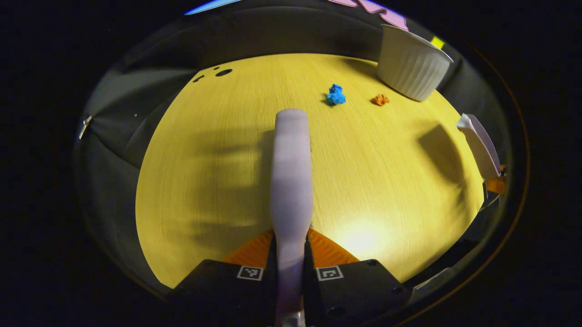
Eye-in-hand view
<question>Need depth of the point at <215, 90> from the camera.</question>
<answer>Around 0.259 m.</answer>
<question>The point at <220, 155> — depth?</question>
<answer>Around 0.183 m.</answer>
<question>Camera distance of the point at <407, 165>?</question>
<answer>The camera is 0.171 m from the point at <407, 165>.</answer>
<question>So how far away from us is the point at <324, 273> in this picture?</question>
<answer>Depth: 0.064 m.</answer>
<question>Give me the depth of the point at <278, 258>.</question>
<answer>About 0.097 m.</answer>
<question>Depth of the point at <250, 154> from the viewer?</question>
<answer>It's about 0.183 m away.</answer>
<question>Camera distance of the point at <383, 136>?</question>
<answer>0.196 m from the camera.</answer>
